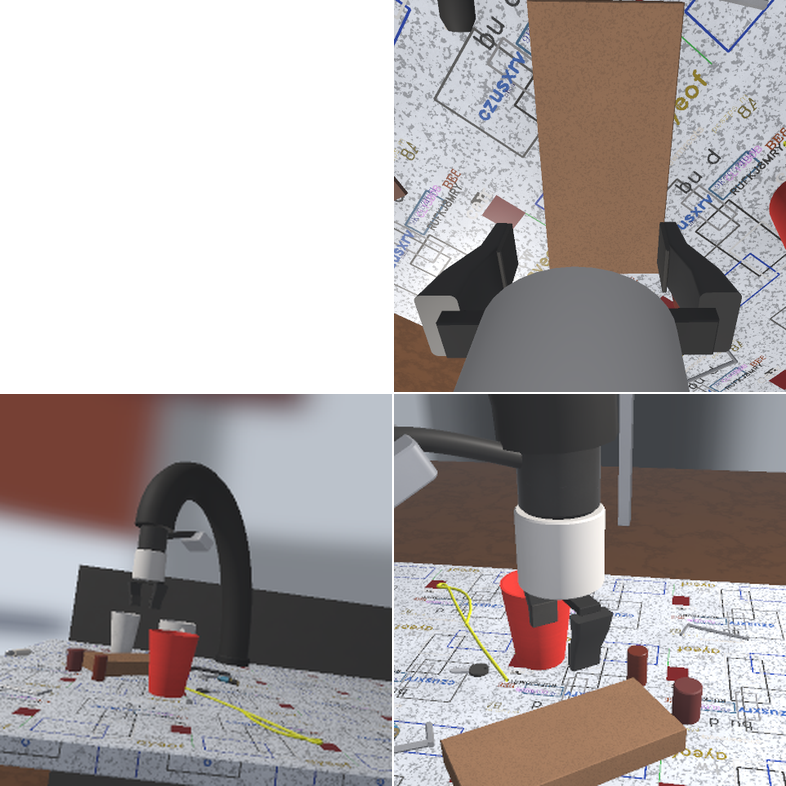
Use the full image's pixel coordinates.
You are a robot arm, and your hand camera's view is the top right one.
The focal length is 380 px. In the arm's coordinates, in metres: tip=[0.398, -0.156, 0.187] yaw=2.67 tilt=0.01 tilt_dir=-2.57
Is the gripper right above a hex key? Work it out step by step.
Hex key: pixel (716, 368)
Where the gripper would land: (593, 158)
Gap right in the image: about 0.120 m
Gap up in the image: about -0.245 m
Image right, in the arm's axes = (cos(yaw), sin(yaw)) = (cos(2.67), sin(2.67)) = (-0.891, 0.454)
Image up, in the arm's axes = (-sin(yaw), cos(yaw)) = (-0.454, -0.891)
Move = gap right * image right + gap up * image up = 0.120 * (-0.891, 0.454) + (-0.245) * (-0.454, -0.891) = (0.004, 0.273) m
New position = tip + move = (0.398, -0.156) + (0.004, 0.273) = (0.402, 0.117) m
Length of the move = sqrt(0.004^2 + 0.273^2) = 0.273 m
Lined up (within 0.02 m)? 0.273 >= 0.02, so no
